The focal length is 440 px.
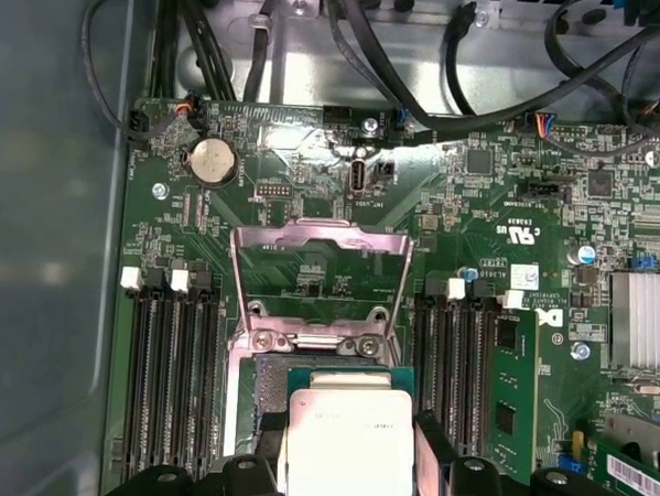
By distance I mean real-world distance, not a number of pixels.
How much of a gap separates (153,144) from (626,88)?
0.219m

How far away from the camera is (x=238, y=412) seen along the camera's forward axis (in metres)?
0.189

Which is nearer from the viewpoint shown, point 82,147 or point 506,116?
point 82,147

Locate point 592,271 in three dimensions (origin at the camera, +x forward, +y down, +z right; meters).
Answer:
(0.198, 0.011, 0.119)

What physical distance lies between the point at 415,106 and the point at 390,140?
27 mm

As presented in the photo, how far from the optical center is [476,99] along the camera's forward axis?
221 millimetres

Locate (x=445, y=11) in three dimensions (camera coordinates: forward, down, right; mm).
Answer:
(223, -121, 59)

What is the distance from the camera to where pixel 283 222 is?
20.0 centimetres

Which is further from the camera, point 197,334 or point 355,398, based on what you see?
point 197,334

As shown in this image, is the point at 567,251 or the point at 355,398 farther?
the point at 567,251

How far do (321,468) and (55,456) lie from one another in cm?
9.9

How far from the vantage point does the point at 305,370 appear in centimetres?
15.4

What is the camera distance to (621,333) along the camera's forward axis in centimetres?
19.2

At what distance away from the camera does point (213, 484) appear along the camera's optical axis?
103 mm

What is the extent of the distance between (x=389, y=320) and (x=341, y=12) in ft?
0.508

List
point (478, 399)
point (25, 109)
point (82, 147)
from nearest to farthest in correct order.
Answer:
point (25, 109), point (82, 147), point (478, 399)

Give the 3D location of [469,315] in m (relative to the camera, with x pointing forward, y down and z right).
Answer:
(0.193, 0.030, 0.062)

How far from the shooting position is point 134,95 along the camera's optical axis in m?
0.204

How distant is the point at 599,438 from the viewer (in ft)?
0.578

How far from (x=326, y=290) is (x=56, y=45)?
137mm

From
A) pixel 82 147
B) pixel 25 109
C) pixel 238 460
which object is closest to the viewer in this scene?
pixel 238 460

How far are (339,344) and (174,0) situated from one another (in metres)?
0.189

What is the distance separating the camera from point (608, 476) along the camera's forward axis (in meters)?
0.167
